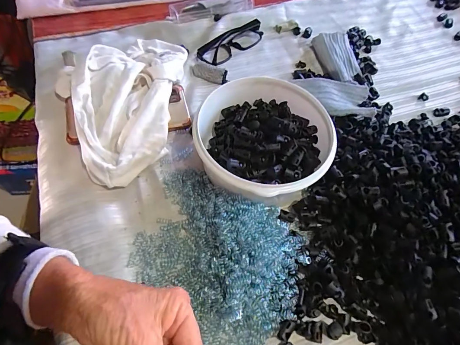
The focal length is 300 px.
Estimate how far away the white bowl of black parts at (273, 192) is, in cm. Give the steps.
Opposite edges: (193, 141), (337, 141)
Physical size ≈ 18.2 cm
Size in pixels = 337 - 193 = 144 px
Depth = focal length · physical size / size in pixels = 300 · 18.2 / 144 = 37.9 cm
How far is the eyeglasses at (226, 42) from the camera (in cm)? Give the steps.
Opposite edges: (198, 58), (260, 23)
Physical size ≈ 12.8 cm
Size in pixels = √((260 - 198)² + (58 - 23)²) = 71 px
Depth = focal length · physical size / size in pixels = 300 · 12.8 / 71 = 54.1 cm
